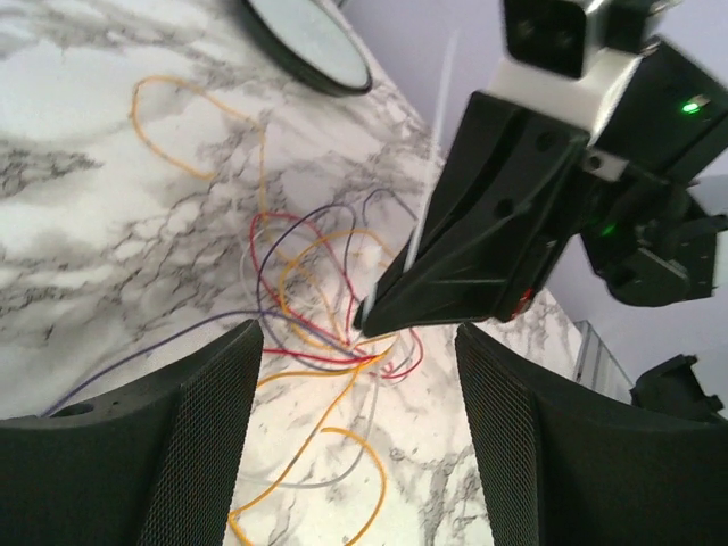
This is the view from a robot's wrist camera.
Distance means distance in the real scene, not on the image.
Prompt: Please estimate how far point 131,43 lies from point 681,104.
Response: Close to 36.9 centimeters.

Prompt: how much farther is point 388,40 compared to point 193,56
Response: 41.0 centimeters farther.

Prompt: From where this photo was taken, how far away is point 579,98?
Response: Roughly 18.3 centimeters.

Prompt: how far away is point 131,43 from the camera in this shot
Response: Close to 34.0 centimeters.

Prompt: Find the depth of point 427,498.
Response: I'd estimate 29.8 centimeters.

